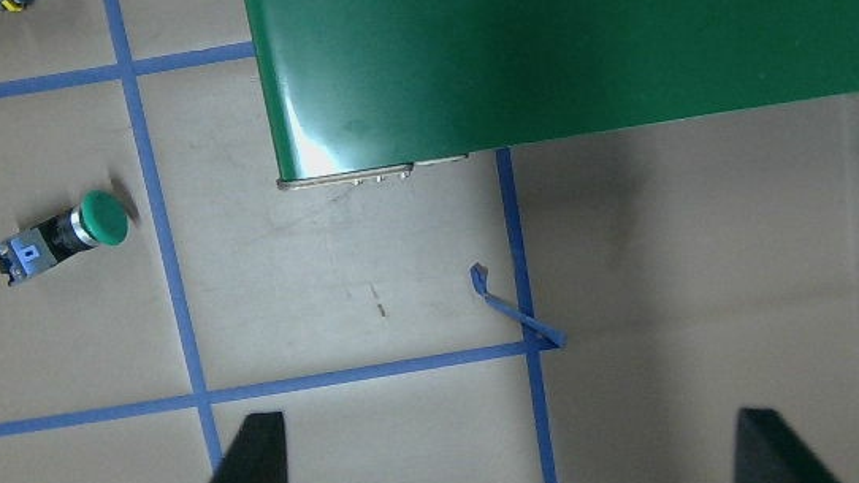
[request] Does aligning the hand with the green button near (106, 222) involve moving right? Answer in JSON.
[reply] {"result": false}
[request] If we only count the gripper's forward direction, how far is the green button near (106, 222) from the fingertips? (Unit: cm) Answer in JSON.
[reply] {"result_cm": 31.2}
